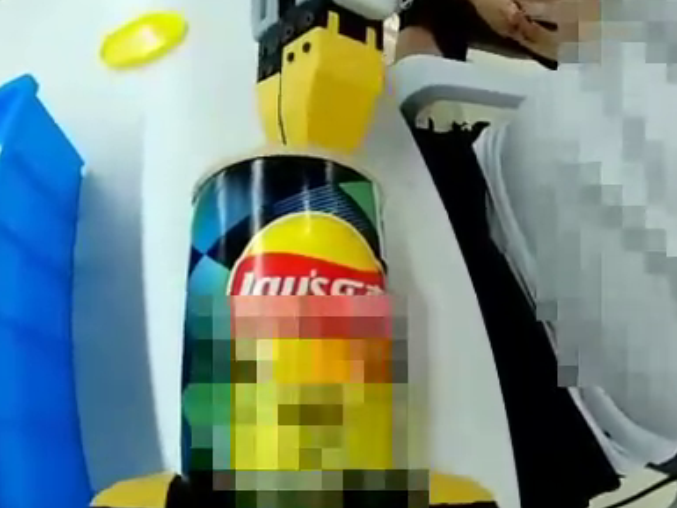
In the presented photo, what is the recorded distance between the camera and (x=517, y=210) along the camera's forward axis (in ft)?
0.769

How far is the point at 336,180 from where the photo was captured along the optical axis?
0.100 meters

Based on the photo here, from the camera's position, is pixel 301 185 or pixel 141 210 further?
pixel 141 210

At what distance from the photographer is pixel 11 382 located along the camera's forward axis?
8.2cm

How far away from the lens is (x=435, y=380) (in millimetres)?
147

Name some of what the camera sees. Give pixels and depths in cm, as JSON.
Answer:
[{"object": "white table", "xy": [159, 132], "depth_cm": 18.8}, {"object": "chip container", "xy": [287, 345], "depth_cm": 8.1}, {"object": "yellow lid", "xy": [145, 37], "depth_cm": 22.9}]

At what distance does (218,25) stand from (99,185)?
0.159m

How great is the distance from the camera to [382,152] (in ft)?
0.628

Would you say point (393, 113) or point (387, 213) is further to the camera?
point (393, 113)

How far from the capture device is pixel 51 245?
0.132 m

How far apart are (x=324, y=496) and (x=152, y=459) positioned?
0.314 ft

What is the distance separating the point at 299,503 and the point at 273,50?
144 mm

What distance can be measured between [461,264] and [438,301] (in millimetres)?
23

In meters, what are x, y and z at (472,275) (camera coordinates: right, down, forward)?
(0.095, 0.013, 0.250)

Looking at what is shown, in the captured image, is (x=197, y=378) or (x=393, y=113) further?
(x=393, y=113)

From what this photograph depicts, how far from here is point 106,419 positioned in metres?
0.125

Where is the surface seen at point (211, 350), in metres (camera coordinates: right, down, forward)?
(-0.031, 0.023, 0.084)

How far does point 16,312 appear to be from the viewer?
9.6cm
